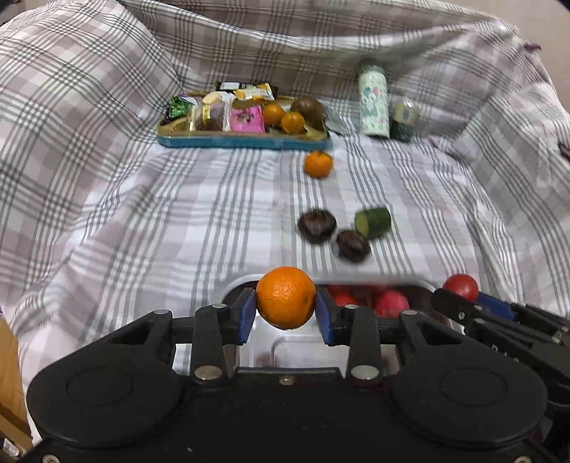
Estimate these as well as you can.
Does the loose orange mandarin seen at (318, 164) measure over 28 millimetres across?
yes
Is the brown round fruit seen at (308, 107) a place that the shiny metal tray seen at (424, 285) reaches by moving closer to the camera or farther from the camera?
farther
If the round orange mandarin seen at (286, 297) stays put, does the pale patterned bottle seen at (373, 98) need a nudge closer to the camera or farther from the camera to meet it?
closer
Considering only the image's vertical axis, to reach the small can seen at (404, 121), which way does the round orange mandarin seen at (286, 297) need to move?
up
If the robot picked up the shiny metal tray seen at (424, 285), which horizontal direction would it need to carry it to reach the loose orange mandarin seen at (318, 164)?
left
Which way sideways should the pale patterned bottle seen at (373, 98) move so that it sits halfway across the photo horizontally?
left
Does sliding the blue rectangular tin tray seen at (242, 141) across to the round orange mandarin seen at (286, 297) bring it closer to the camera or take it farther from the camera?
closer
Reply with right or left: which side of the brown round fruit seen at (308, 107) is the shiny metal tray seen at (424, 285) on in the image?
right
